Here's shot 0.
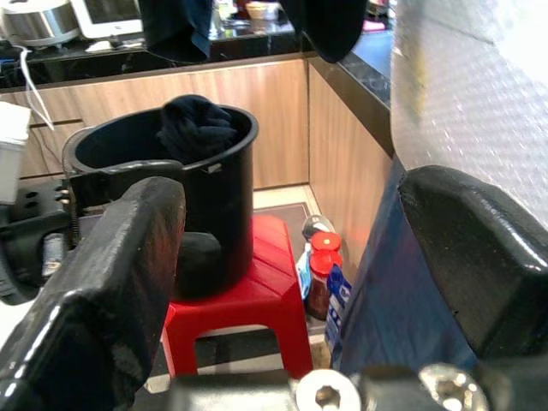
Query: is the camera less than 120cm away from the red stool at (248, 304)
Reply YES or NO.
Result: YES.
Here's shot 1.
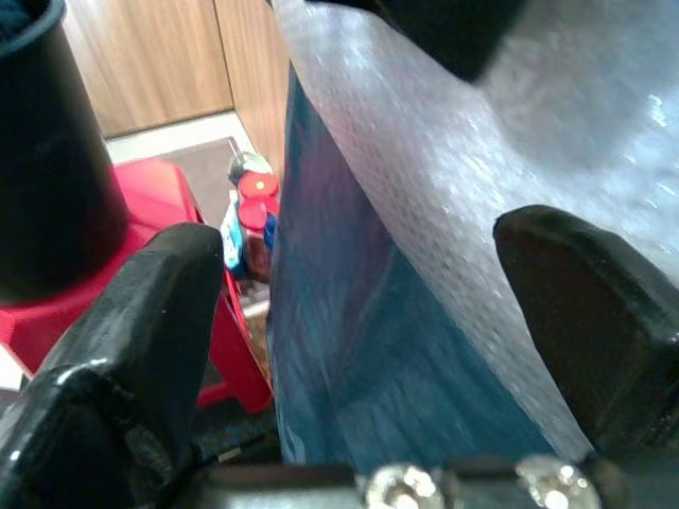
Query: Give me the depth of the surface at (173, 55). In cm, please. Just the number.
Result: 106.5
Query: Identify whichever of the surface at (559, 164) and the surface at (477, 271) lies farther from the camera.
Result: surface at (477, 271)
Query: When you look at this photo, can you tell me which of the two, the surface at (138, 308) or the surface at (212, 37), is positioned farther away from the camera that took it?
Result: surface at (212, 37)
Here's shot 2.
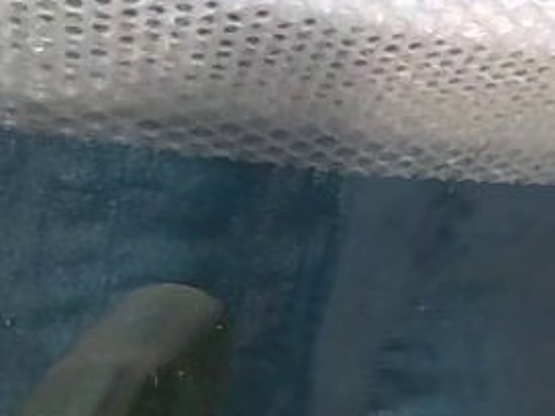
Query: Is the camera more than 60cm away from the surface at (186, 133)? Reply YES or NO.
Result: NO.
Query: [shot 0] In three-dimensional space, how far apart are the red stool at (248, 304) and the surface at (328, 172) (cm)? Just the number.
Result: 64.8
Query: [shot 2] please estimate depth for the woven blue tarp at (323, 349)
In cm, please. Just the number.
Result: 37.0
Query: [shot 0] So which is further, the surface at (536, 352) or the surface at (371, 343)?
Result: surface at (371, 343)
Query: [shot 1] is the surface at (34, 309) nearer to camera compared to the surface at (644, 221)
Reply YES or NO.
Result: NO.
